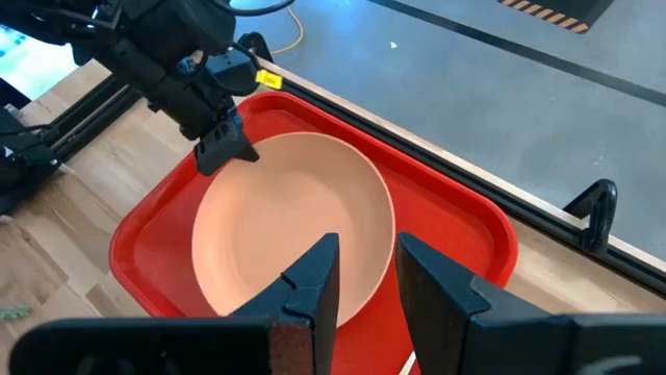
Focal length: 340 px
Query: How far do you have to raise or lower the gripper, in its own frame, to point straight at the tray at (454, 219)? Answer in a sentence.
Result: The TCP, moving up or down in the gripper's frame to center on the tray at (454, 219), needs to go 5.3 in down.
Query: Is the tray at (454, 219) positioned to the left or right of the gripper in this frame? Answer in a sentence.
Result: In the photo, the tray at (454, 219) is found to the right of the gripper.
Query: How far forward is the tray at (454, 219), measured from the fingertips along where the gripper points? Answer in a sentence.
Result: Along the gripper's pointing direction, the tray at (454, 219) lies ahead of the fingertips by 11.8 in.
